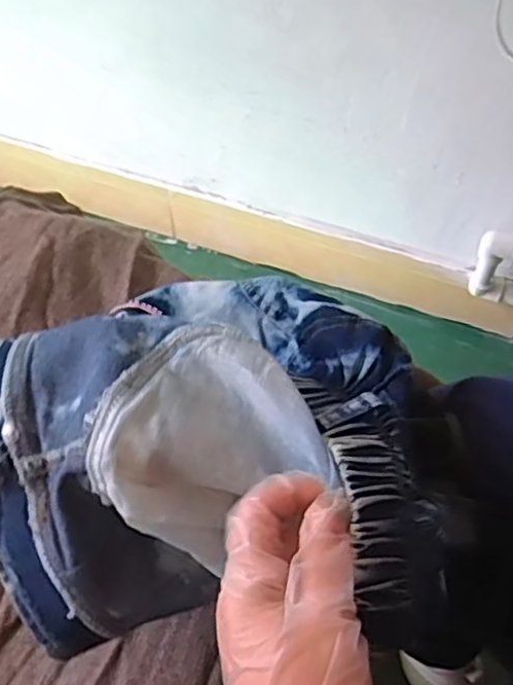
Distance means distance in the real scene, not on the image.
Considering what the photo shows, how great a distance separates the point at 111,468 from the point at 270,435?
0.079m

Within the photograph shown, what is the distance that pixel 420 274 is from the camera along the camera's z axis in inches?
42.52

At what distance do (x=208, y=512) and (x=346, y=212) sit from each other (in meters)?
0.784

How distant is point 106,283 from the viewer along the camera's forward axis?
0.666 meters

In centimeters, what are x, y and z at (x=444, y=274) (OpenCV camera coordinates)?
(28.8, -10.2, 105.9)

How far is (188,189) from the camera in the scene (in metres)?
1.152

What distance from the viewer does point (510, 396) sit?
376mm

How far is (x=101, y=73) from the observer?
1061mm

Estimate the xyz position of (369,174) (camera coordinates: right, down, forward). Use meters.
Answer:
(0.161, -0.235, 0.995)

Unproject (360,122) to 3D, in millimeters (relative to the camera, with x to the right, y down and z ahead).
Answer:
(140, -290, 942)

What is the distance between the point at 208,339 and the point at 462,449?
149 millimetres

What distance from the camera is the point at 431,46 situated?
826mm

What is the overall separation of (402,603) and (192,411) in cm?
13.5

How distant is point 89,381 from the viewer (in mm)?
363

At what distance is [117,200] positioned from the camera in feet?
4.086

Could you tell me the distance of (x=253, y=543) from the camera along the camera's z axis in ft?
0.992

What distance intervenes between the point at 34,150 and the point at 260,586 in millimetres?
1094
